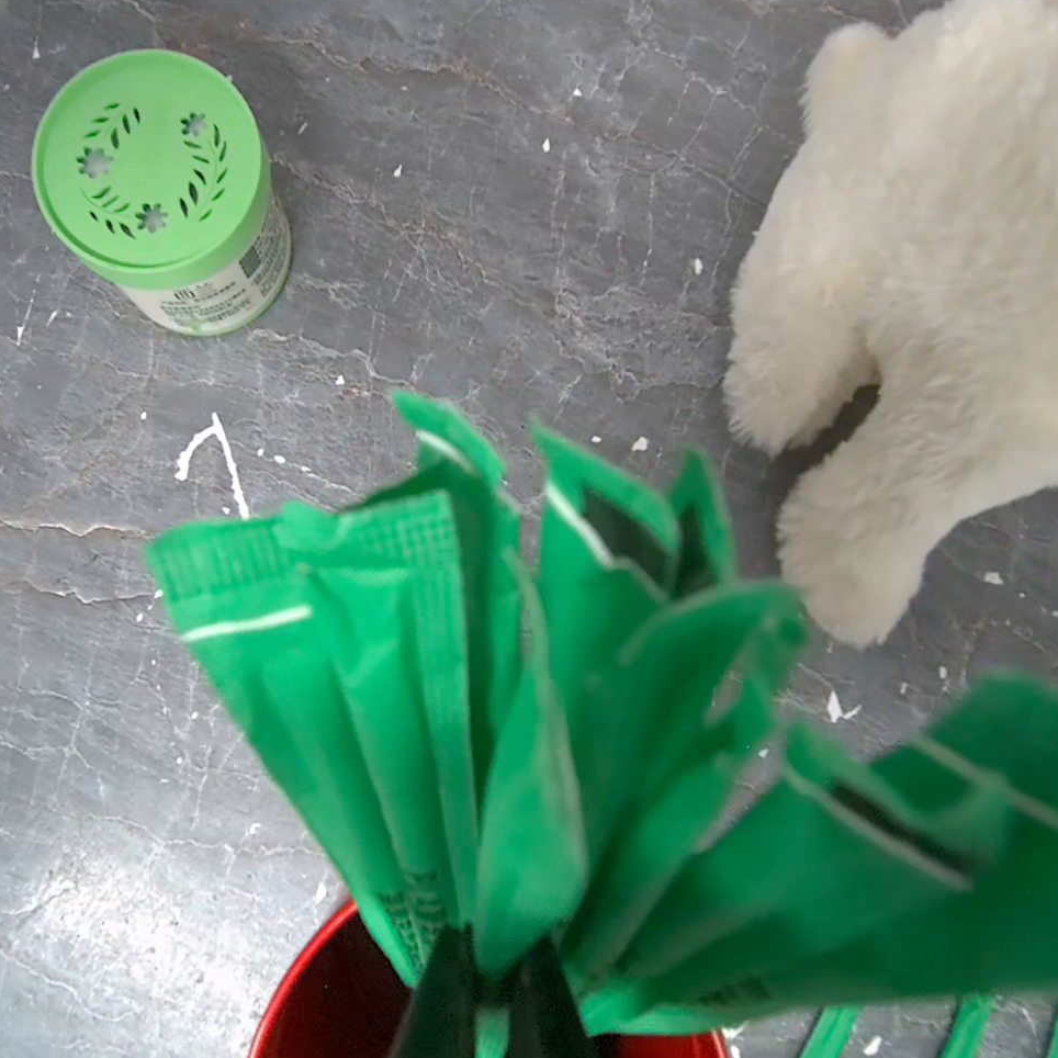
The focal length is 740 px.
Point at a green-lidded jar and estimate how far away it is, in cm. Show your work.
Position in the image: (149, 161)
Edge pixels: (60, 239), (267, 153)
Span in the image = √((267 − 60)² + (239 − 153)²) = 224 px
True span ≈ 6.6 cm
Distance from the camera = focal length × true span / span in the image = 740 × 6.6 / 224 = 21.8 cm
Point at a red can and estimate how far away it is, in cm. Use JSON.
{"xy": [325, 1039], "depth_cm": 15.5}
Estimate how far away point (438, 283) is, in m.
0.27
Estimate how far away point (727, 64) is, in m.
0.29
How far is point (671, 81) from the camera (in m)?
0.29
